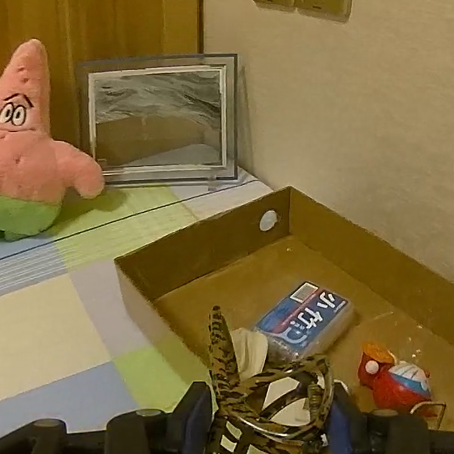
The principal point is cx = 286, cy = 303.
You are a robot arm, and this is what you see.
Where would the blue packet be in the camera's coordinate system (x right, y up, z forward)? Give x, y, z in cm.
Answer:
3.0, -3.2, 38.9
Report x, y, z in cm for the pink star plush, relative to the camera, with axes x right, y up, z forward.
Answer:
-28.9, 14.3, 45.5
